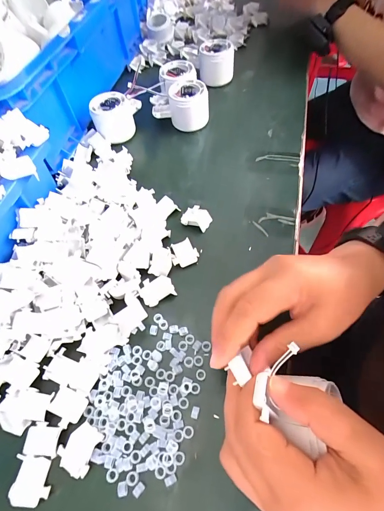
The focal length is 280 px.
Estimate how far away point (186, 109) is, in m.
0.40
